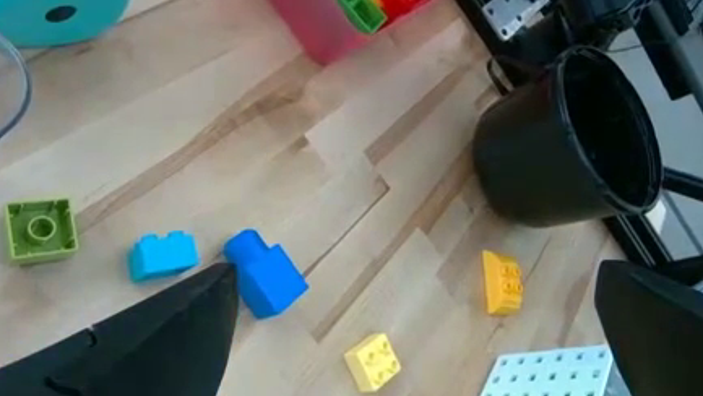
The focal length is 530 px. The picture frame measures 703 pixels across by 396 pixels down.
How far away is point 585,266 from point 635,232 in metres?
0.130

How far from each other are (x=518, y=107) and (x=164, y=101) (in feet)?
1.056

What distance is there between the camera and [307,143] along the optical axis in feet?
1.461

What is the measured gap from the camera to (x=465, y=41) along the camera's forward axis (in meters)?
0.627

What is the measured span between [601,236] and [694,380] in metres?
0.668

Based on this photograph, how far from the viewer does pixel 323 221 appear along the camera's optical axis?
43.2cm

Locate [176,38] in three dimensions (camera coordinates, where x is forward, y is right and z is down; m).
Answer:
(0.402, -0.133, -0.121)

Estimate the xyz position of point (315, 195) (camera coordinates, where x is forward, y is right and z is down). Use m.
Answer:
(0.435, -0.029, -0.002)

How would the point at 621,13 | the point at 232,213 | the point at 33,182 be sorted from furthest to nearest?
1. the point at 621,13
2. the point at 232,213
3. the point at 33,182

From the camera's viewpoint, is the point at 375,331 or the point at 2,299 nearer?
the point at 2,299

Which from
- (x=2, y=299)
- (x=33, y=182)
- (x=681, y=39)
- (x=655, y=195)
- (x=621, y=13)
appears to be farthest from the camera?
(x=681, y=39)

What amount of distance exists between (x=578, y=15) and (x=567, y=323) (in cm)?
34.4

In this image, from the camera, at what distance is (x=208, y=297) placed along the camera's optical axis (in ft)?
0.299

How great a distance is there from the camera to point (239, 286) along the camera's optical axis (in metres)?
0.364

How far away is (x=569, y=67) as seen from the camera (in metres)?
0.523

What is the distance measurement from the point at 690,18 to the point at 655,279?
1.073 meters

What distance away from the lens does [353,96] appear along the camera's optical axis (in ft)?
1.616

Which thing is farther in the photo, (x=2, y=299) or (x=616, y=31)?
(x=616, y=31)

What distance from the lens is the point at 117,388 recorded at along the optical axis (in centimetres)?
6.6

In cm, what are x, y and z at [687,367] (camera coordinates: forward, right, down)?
(7.9, 5.2, 2.6)

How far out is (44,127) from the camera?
0.331m

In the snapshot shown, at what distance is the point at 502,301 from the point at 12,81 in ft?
1.421
